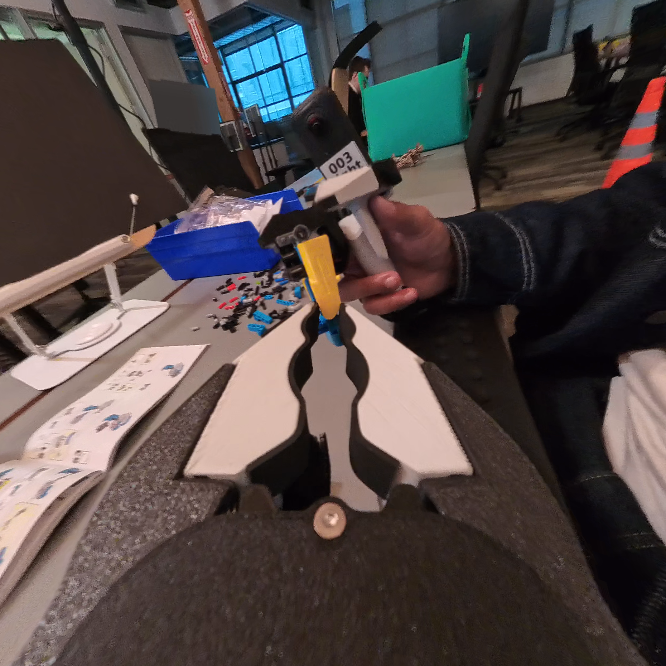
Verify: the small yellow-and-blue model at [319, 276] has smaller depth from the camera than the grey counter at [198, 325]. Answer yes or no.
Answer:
Yes
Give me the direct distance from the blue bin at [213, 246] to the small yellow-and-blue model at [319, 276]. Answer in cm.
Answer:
About 51.3 centimetres
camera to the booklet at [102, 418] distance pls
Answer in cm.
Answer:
About 31.8 centimetres
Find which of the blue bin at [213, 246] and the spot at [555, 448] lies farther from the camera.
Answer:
The blue bin at [213, 246]
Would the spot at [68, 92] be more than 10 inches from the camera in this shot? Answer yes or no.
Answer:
Yes
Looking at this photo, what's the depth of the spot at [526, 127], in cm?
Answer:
About 444.0 centimetres
